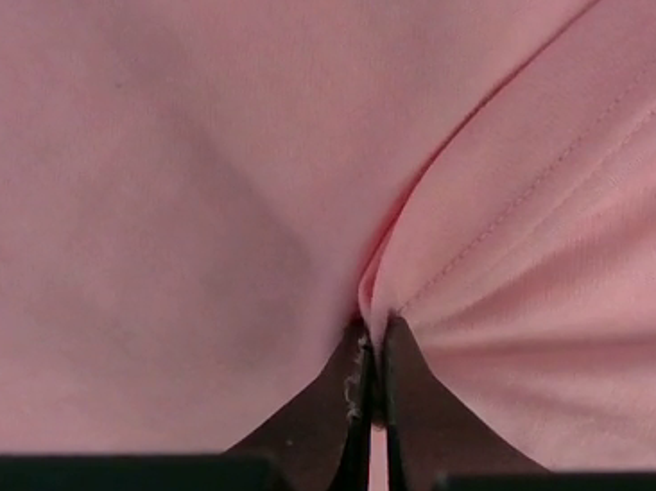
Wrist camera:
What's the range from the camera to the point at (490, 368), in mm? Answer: ~158 millimeters
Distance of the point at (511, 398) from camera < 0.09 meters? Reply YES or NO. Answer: NO
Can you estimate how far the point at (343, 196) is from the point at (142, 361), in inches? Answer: ~2.2 inches
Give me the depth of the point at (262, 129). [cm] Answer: ~13.8 centimeters
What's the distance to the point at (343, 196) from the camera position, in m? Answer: ~0.144 meters
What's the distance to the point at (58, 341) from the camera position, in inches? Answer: ~5.9 inches
